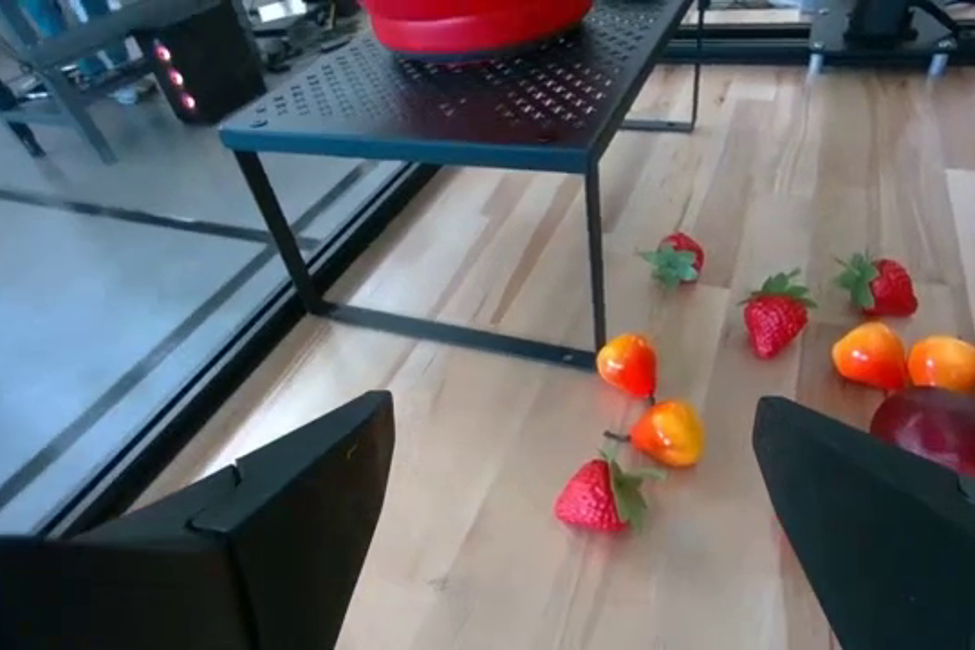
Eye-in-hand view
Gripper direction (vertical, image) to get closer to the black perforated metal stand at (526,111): up.
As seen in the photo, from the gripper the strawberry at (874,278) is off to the right.
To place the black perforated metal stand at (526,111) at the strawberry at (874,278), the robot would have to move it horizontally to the right in the image.
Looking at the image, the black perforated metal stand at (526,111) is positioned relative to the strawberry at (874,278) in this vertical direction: up.
